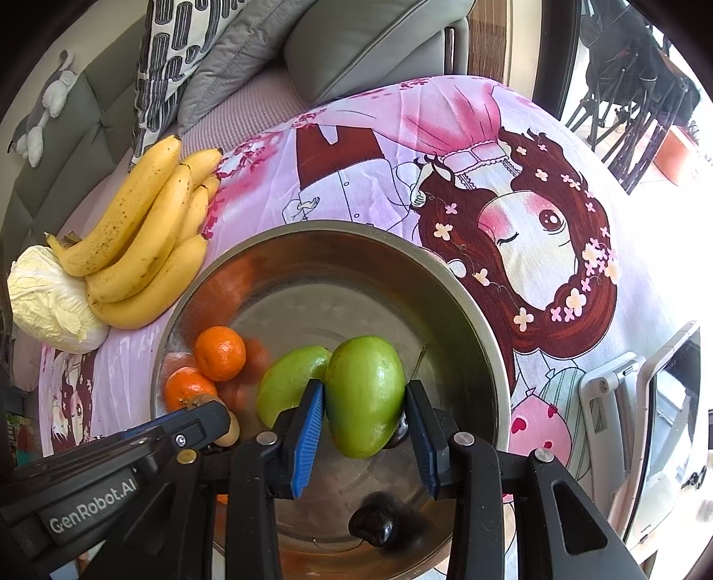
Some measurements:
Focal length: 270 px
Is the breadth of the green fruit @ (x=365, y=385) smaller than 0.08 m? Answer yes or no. yes
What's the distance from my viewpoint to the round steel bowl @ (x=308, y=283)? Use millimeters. About 183 mm from the camera.
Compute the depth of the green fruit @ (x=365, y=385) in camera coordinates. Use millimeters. 104 mm from the camera.
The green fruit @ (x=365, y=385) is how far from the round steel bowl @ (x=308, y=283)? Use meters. Close to 0.100 m.
